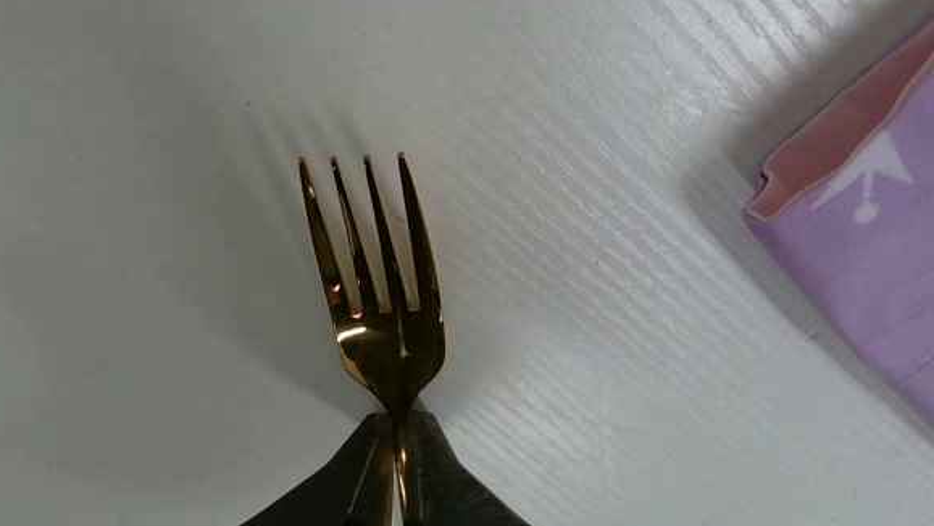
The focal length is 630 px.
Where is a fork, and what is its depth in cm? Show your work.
Position in the image: (391, 341)
Endpoints: (336, 334), (441, 309)
Size in pixels = sqrt((441 - 336)^2 + (334 - 309)^2) = 108 px
True size ≈ 2.3 cm
Depth = focal length * true size / size in pixels = 630 * 2.3 / 108 = 13.4 cm
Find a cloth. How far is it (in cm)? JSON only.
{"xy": [842, 207], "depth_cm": 9.9}
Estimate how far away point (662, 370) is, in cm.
13.9
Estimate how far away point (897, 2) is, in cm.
10.1
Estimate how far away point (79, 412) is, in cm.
15.1
